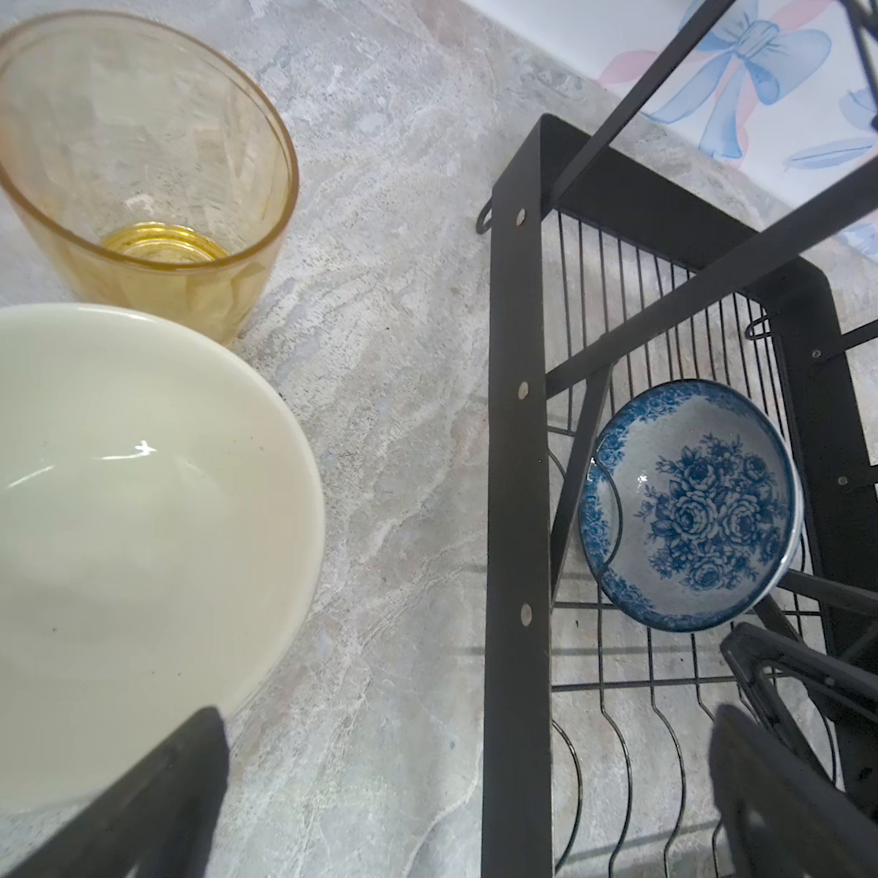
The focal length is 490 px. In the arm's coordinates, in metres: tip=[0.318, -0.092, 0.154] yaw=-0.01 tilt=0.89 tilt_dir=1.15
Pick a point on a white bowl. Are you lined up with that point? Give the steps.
White bowl: pixel (28, 546)
Spot straight below the gripper: (319, 677)
Error right in the picture ~ -0.100 m
Error up in the picture ~ 0.041 m
Picture right, in the arm's axes = (cos(yaw), sin(yaw)) = (cos(-0.01), sin(-0.01)) = (1.000, -0.010)
Picture up, in the arm's axes = (-sin(yaw), cos(yaw)) = (0.010, 1.000)
Move = error right * picture right + error up * picture up = -0.100 * (1.000, -0.010) + 0.041 * (0.010, 1.000) = (-0.100, 0.042) m
New position = tip + move = (0.318, -0.092) + (-0.100, 0.042) = (0.218, -0.050) m
Length of the move = sqrt((-0.100)**2 + 0.042**2) = 0.108 m
Lined up (within 0.02 m)? 0.108 >= 0.02, so no
